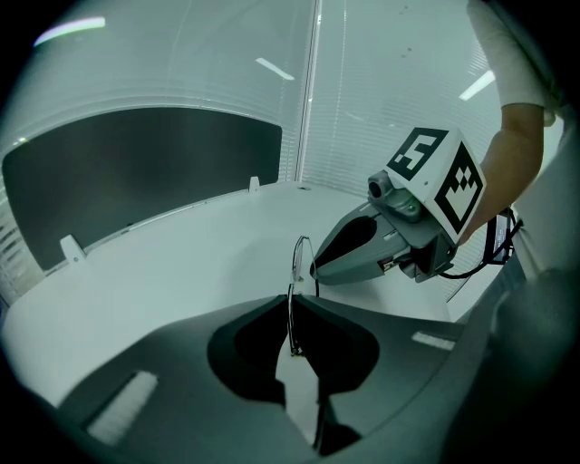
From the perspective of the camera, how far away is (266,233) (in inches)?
10.93

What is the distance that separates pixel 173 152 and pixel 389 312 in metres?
0.505

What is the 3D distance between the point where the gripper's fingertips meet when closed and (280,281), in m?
0.078

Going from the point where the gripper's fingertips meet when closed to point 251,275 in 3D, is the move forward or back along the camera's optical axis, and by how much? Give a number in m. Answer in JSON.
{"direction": "forward", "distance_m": 0.073}

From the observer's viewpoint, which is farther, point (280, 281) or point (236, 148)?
point (236, 148)

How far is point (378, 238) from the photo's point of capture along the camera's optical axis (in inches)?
4.37

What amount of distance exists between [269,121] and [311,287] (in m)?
0.625

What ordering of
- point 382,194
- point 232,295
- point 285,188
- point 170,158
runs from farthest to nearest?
point 285,188 > point 170,158 > point 232,295 > point 382,194

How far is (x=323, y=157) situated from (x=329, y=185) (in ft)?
0.522

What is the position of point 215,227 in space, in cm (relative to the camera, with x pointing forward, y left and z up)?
(27.2, 16.1, 0.7)

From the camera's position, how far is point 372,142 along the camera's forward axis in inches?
20.90

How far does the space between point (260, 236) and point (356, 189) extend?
0.602 metres

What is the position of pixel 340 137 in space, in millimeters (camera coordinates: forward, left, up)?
(599, -257, 477)

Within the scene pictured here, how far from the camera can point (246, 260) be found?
0.679ft

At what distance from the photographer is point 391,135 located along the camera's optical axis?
47.3 cm

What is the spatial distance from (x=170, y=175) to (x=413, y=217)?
430mm

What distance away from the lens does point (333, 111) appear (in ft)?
1.829

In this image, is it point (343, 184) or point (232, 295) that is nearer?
point (232, 295)

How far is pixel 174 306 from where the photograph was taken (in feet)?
0.401

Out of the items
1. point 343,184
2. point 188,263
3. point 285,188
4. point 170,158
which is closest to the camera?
point 188,263

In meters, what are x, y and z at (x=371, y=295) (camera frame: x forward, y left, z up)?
(0.170, -0.117, -0.096)

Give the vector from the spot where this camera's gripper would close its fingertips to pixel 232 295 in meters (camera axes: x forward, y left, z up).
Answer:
(0.043, 0.080, -0.029)

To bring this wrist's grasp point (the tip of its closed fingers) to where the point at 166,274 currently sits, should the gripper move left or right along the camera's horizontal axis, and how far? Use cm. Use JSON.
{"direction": "left", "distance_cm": 19.0}

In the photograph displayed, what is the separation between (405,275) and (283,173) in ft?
2.222

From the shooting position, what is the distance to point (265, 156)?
495mm

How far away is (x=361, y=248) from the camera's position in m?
0.118

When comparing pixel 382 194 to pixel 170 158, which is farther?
pixel 170 158
